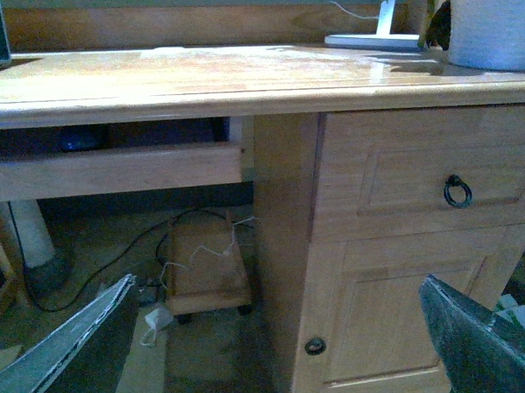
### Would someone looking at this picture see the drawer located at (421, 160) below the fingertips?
no

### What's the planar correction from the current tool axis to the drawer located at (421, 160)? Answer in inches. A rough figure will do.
9 inches right / 4 inches down

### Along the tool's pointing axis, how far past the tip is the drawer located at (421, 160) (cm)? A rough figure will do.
~35 centimetres

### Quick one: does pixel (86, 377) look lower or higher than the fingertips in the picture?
lower

